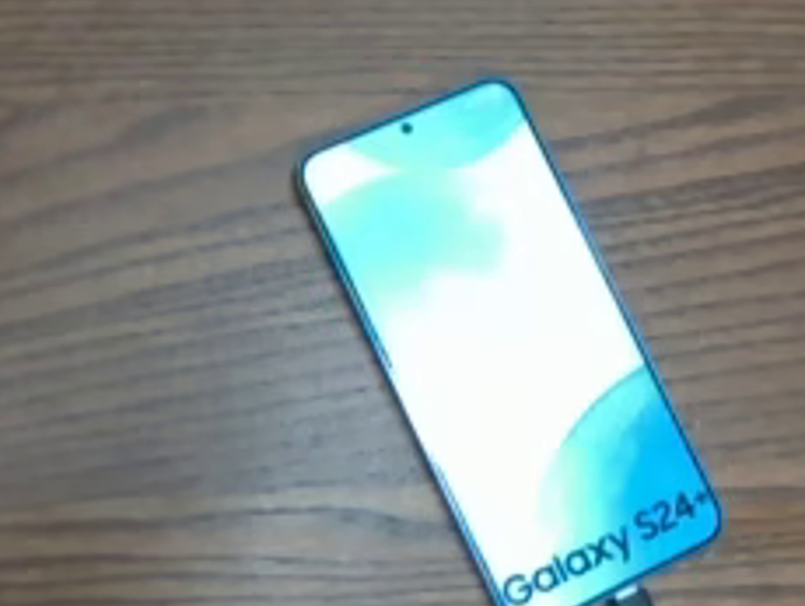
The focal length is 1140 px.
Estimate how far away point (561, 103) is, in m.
0.364
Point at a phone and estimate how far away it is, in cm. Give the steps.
Pixel: (470, 264)
Edges: (395, 116), (623, 585)
Apparent size = √((623 - 395)² + (585 - 116)²) = 521 px
Real size ≈ 15.7 cm
Depth = focal length · real size / apparent size = 1140 · 15.7 / 521 = 34.4 cm
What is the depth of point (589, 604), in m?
0.337
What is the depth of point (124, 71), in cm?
34.6
